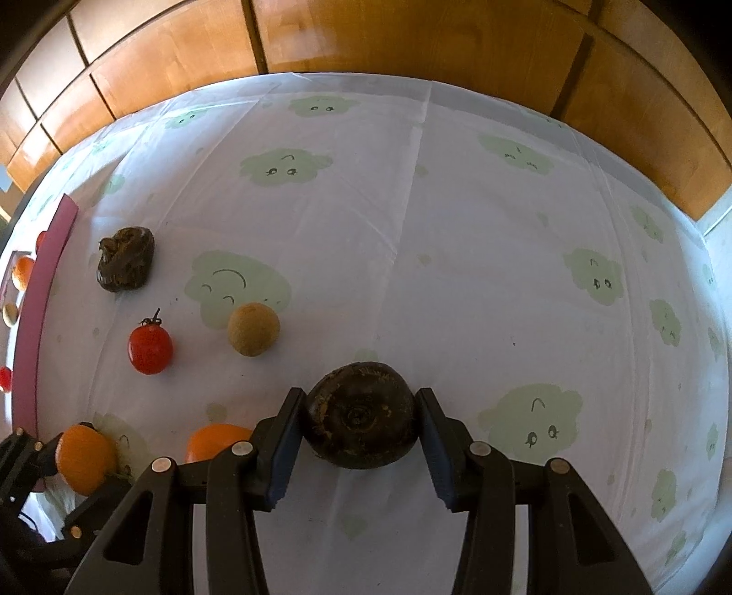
Depth estimate for the dark brown fruit at pixel (360, 414), please. A rough figure will do. If something is missing from the image, reply 'unknown'.
100 mm
What depth would a depth sensor at the camera report for point (306, 411)? A rough figure will do.
104 mm
